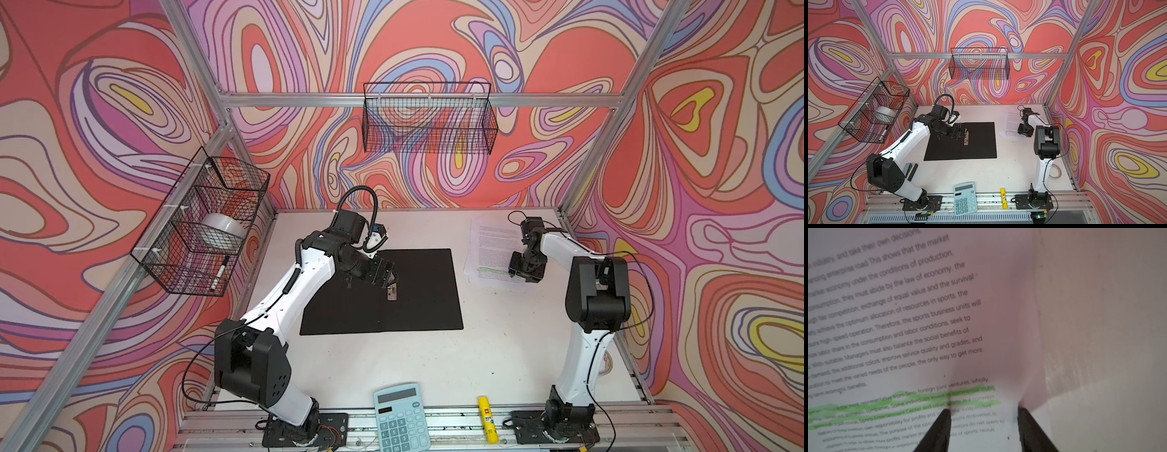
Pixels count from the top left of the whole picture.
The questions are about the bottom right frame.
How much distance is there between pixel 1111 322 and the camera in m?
0.082

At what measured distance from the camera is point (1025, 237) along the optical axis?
0.069 metres

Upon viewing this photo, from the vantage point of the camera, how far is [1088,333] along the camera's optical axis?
8.4 cm

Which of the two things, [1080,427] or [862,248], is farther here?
[1080,427]

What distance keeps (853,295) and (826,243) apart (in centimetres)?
2.5

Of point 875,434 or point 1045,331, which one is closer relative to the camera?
point 1045,331

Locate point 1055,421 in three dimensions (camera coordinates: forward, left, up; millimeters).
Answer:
(105, -48, -54)

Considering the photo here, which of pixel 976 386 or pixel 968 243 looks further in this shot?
pixel 976 386

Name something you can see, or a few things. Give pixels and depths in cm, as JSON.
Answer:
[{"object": "files", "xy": [897, 307], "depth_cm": 7.8}, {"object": "green highlight", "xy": [901, 402], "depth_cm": 10.0}]

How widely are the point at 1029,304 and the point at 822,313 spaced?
118 mm

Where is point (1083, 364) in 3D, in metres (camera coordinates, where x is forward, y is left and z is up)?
(0.091, -0.059, -0.014)

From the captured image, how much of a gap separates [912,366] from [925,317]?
0.032 metres

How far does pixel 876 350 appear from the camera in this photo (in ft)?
0.284

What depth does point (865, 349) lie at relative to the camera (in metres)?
0.086

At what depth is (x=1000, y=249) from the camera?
0.230 ft

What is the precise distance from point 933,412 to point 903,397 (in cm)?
2.3

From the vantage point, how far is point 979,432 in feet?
0.357

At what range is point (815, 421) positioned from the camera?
105 mm
